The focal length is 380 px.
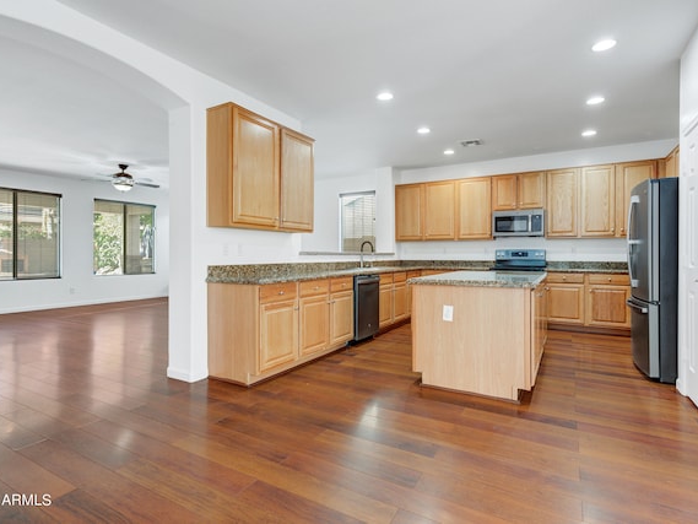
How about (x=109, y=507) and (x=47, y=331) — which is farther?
(x=47, y=331)

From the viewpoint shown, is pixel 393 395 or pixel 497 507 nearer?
pixel 497 507

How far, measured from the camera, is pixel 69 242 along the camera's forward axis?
25.5 feet

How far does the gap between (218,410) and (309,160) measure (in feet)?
8.81

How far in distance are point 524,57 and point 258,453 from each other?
338 cm

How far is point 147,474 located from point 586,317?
17.4 feet

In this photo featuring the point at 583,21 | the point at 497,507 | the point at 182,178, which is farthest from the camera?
the point at 182,178

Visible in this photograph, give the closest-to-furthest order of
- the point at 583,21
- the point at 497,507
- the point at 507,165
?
the point at 497,507 → the point at 583,21 → the point at 507,165

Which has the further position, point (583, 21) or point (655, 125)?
point (655, 125)

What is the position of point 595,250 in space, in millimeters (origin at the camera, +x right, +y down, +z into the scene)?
(3623, -162, 5584)

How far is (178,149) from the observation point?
3326mm

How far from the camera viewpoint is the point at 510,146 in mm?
5424

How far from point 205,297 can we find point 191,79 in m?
1.84

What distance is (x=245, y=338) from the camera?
10.4 feet

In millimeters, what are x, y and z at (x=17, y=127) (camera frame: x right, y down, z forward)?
(-3975, -1621, 4694)

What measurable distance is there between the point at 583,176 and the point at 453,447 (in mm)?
4843

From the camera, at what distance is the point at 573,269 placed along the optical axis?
546 cm

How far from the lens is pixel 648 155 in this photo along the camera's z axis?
17.0 feet

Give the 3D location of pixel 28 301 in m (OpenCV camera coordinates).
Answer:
(-5.95, 0.73, 7.26)

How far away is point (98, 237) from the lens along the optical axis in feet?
27.4

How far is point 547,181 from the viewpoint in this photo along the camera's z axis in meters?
5.63

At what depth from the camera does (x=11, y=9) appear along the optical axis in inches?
87.3

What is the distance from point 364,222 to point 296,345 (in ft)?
13.9
